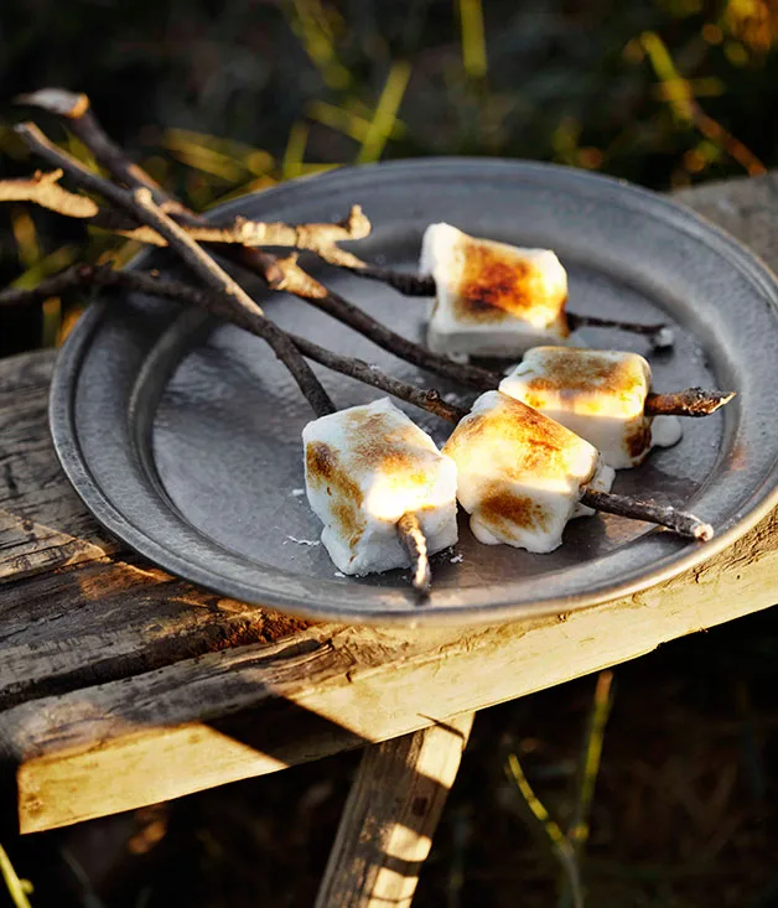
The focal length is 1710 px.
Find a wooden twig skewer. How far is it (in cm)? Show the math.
Pixel: (649, 513)
Opposite edges: (582, 494), (712, 532)
Size in pixels = sqrt((712 - 582)^2 + (532 - 494)^2) = 135 px
True size: about 3.0 cm
Depth = focal length * true size / size in pixels = 1710 * 3.0 / 135 = 38.0 cm
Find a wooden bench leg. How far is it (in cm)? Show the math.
Pixel: (392, 816)
Opposite edges: (345, 906), (468, 712)
Size in pixels = sqrt((468 - 345)^2 + (906 - 712)^2) = 230 px
True size: about 5.8 cm
Depth = focal length * true size / size in pixels = 1710 * 5.8 / 230 = 43.1 cm
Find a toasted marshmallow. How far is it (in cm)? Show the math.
Pixel: (595, 399)
Opposite edges: (522, 362), (675, 441)
Size in pixels = sqrt((675 - 522)^2 + (441 - 362)^2) = 172 px
True size: about 4.2 cm
Depth = focal length * true size / size in pixels = 1710 * 4.2 / 172 = 41.8 cm
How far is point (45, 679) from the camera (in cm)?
38.5
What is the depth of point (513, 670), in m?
0.393
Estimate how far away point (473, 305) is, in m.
0.449
